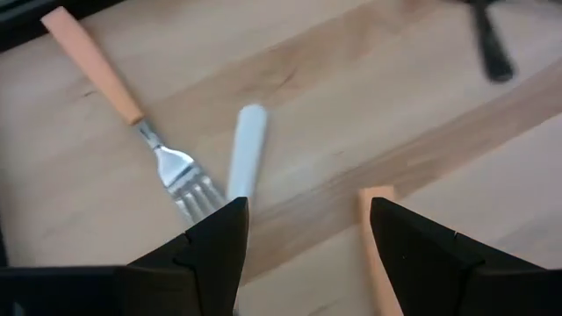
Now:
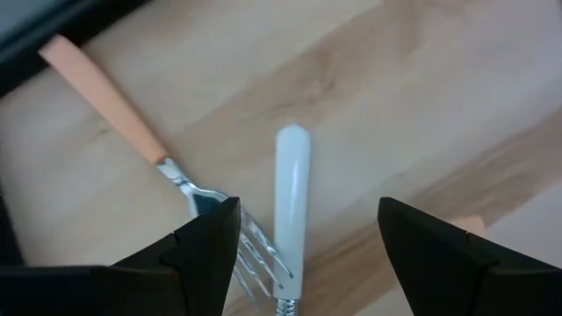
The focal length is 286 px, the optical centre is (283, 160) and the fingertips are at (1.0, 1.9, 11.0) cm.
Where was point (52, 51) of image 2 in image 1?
[53, 19]
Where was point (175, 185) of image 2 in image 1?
[147, 143]
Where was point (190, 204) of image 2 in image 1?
[159, 162]
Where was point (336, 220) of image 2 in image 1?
[281, 184]
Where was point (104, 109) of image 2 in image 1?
[93, 74]
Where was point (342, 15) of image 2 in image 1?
[307, 22]
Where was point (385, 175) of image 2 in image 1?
[326, 152]
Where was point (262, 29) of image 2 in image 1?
[239, 26]
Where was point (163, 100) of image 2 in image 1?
[147, 73]
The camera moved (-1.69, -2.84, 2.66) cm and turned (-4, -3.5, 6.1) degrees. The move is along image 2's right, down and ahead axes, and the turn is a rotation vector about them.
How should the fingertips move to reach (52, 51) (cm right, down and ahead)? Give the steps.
In image 1: (53, 19)
Lens distortion: small
With the camera's turn undone = (53, 19) rotated by (4, 3.5, -6.1) degrees = (59, 25)
Disparity in y = 25 − 51 = -26 px
Pixels from centre = 25 − 160 = -135 px
Depth = (focal length × move down − pixels from centre × move ahead) / disparity = (286 × (-2.84) − (-135) × 2.66) / (-26) = (-812.24 − (-359.1)) / (-26) = -453.14 / (-26) = 17.4 cm
Right of the camera ≈ -14.3 cm
Down from the camera ≈ -6.8 cm
From the fingertips = (right, down, depth) − fingertips = (-14.3, -6.8, 17.4) − (1.0, 1.9, 11.0) = (-15.3, -8.7, 6.4) cm
If I closed now, would that point be between the fingertips? no
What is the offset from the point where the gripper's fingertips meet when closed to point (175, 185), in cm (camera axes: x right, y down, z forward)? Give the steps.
In image 1: (147, 143)
Lens distortion: small
With the camera's turn undone = (147, 143) rotated by (4, 3.5, -6.1) degrees = (165, 137)
Disparity in y = 137 − 185 = -48 px
Pixels from centre = 137 − 160 = -23 px
Depth = (focal length × move down − pixels from centre × move ahead) / disparity = (286 × (-2.84) − (-23) × 2.66) / (-48) = (-812.24 − (-61.18)) / (-48) = -751.06 / (-48) = 15.6 cm
Right of the camera = (x − centre x) × depth / focal length = (175 − 283) × 15.6 / 286 = -5.9 cm
Down from the camera = (y − centre y) × depth / focal length = (185 − 160) × 15.6 / 286 = 1.4 cm
From the fingertips = (right, down, depth) − fingertips = (-5.9, 1.4, 15.6) − (1.0, 1.9, 11.0) = (-6.9, -0.5, 4.6) cm
If I closed now, would that point be between the fingertips? no
